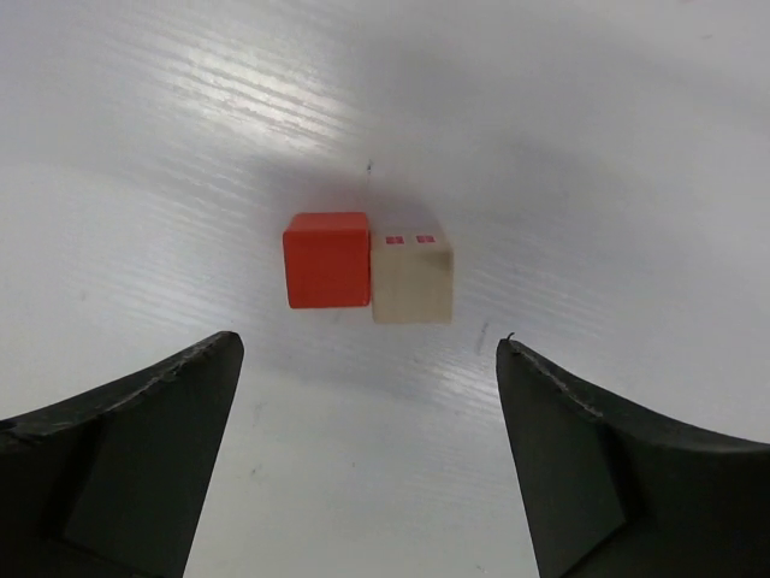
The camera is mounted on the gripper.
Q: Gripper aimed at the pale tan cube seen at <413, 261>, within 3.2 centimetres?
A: Yes
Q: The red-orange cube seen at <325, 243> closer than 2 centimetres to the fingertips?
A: No
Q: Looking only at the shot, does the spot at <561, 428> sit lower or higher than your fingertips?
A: Lower
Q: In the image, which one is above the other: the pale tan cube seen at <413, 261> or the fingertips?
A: The pale tan cube seen at <413, 261>
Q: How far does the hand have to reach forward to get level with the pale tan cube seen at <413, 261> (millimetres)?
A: 35 millimetres
